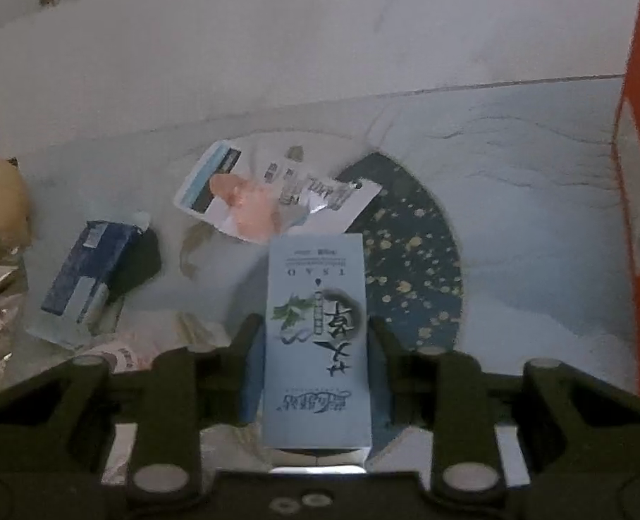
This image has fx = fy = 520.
The photo places the spot at pixel 322,301 at a depth of 0.147 metres.
The 3D distance between the spot at pixel 352,296 and the spot at pixel 204,275 comes to 0.173 metres.
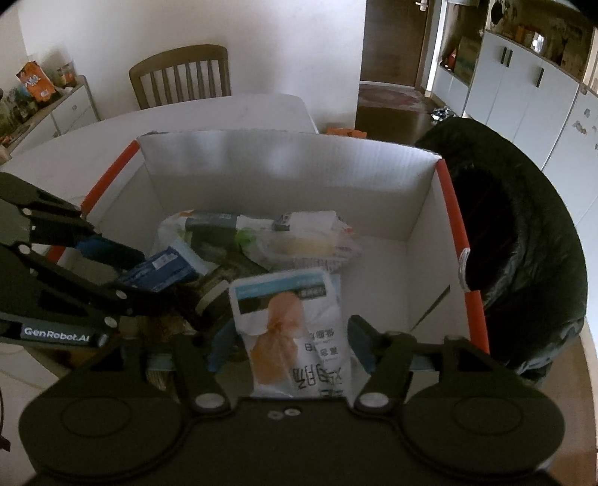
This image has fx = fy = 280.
The photo places the spot at pixel 107,246 at a depth of 0.163 metres.
The 3D distance between the spot at pixel 413,213 and the spot at pixel 277,403 comes to 0.229 metres.
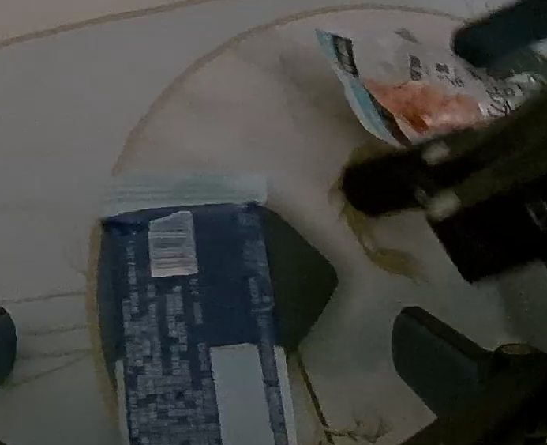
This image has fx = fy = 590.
The photo places the spot at pixel 214,136 at a depth of 0.197 metres.
The 3D distance between the spot at pixel 65,353 and the spot at pixel 96,80 comes to 0.101 metres.
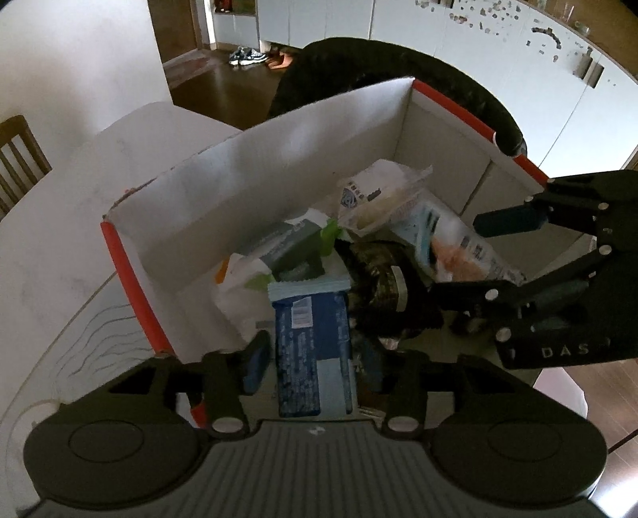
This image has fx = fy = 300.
The photo places the spot at pixel 280,364 at a depth of 0.144 metres.
The 3D distance between the spot at pixel 505,69 and the spot at pixel 244,81 comes to 1.737 metres.
